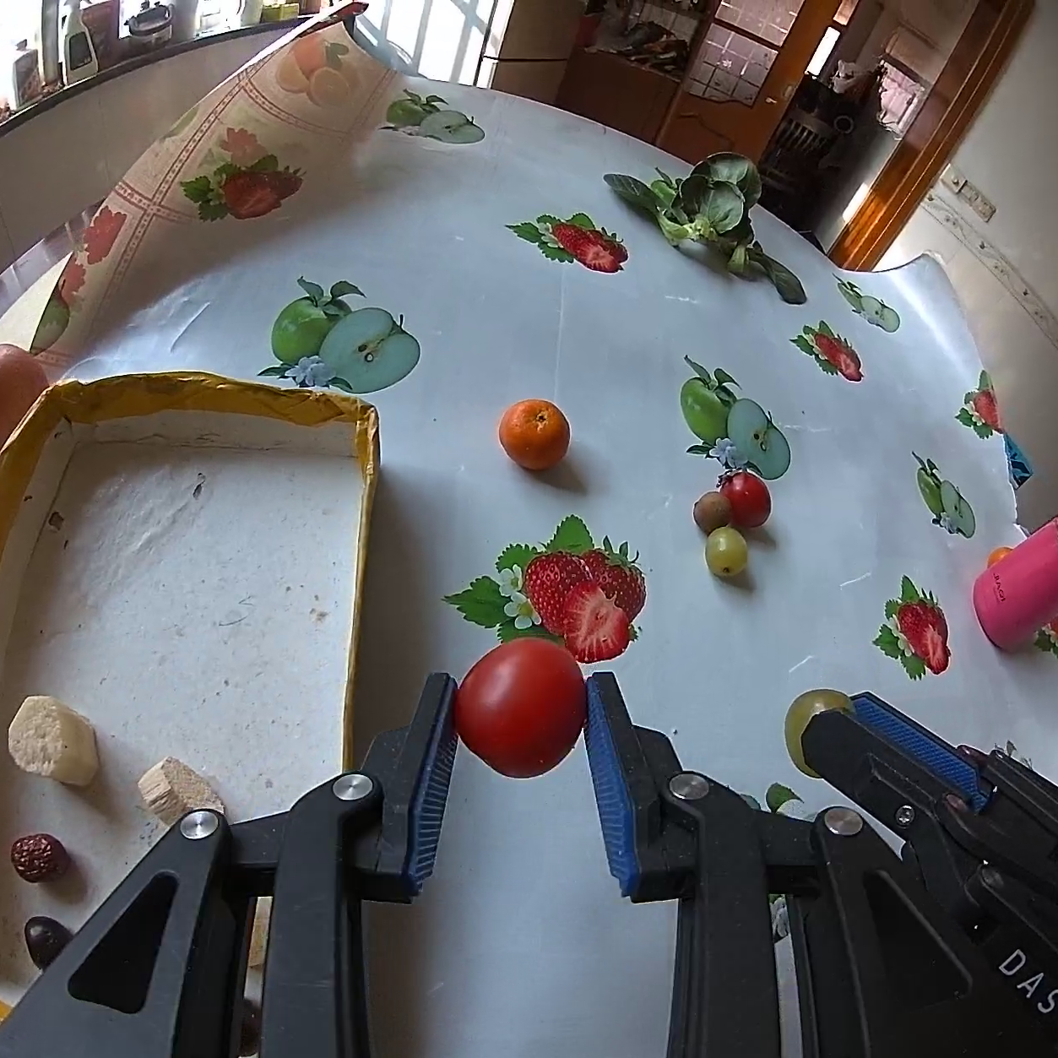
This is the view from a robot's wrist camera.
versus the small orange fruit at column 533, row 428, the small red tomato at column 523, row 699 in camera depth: closer
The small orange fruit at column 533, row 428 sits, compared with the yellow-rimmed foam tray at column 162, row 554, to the right in the photo.
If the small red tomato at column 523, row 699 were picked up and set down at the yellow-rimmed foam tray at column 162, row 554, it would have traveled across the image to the left.
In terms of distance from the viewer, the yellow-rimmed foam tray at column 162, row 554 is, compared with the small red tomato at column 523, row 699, farther.
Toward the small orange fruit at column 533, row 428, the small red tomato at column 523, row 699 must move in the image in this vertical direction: up.
